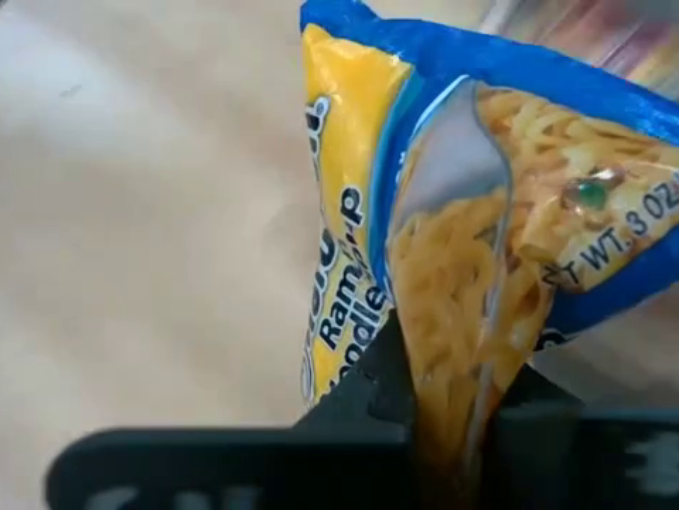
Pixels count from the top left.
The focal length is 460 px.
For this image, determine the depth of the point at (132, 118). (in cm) 39.2 cm from the camera.
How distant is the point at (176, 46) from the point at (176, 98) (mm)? Approximately 53 mm.
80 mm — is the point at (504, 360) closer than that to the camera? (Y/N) Y
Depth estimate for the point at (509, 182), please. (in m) The camera is 0.075 m from the point at (509, 182).
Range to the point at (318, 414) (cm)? I'd estimate 6.0 cm.
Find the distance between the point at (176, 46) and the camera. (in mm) Roughly 405 mm.
